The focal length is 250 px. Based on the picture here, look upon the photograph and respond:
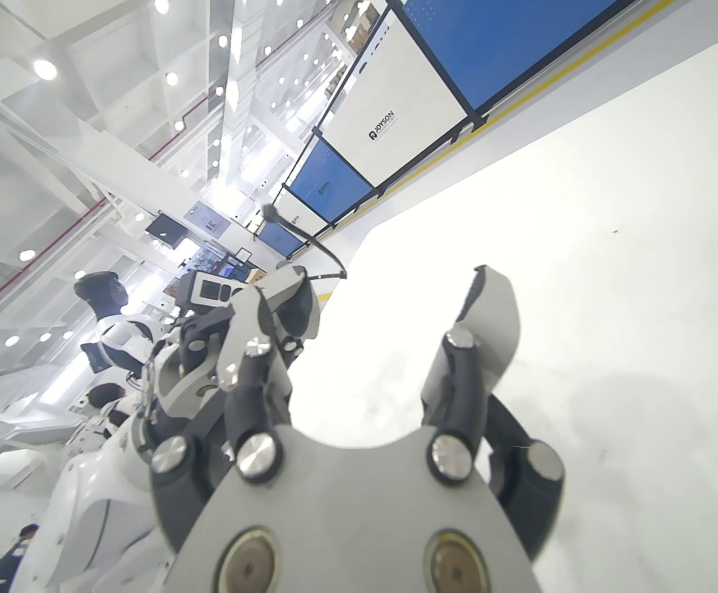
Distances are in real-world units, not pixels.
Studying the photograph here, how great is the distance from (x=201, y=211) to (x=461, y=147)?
397.1cm

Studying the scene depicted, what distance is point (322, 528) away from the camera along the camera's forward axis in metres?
0.049

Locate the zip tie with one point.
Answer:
(327, 253)

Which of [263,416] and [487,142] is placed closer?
[263,416]

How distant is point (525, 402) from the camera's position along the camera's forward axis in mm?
198

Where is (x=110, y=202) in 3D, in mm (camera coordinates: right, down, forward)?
(-4034, -1138, 3763)

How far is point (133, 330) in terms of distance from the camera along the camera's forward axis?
1131 millimetres

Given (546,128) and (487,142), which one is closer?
(546,128)

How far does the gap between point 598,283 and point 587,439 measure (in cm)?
11.9

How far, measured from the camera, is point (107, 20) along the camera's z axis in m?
2.531

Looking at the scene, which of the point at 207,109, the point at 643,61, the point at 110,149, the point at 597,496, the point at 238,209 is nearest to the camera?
the point at 597,496

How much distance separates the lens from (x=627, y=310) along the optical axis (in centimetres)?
18.1

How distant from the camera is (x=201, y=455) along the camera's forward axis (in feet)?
0.229

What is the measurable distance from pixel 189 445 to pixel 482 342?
9.3cm

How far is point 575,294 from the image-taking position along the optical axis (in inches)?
8.46

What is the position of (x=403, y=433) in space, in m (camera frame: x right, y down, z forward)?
(0.028, 0.166, 0.267)

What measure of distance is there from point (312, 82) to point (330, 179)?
354.8 centimetres

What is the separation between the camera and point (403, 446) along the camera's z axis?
6.1 centimetres
